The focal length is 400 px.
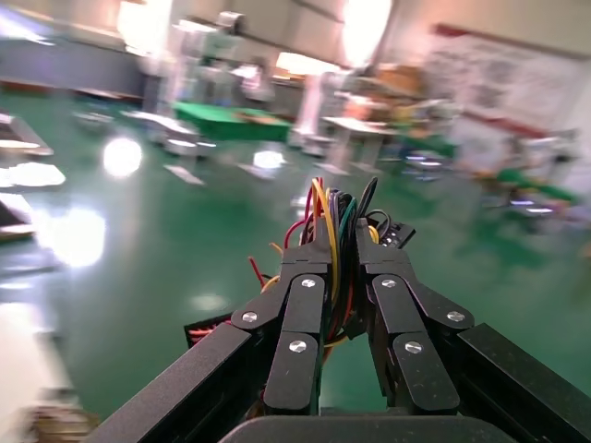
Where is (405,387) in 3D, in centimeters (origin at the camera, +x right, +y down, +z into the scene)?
(2.1, 3.2, 7.7)

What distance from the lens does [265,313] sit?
10.2cm

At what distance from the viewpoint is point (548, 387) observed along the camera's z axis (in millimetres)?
75

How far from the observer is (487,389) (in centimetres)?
8.5

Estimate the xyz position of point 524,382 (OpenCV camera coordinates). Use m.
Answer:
(0.045, 0.032, 0.076)

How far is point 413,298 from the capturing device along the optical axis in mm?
107

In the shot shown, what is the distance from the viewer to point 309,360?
84mm

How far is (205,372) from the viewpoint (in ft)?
0.272

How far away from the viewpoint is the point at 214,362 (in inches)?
3.37

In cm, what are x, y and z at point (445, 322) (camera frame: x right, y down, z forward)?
(3.6, 2.4, 9.5)

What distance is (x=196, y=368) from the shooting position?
0.084 metres

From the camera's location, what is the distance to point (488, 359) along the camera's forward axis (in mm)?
83
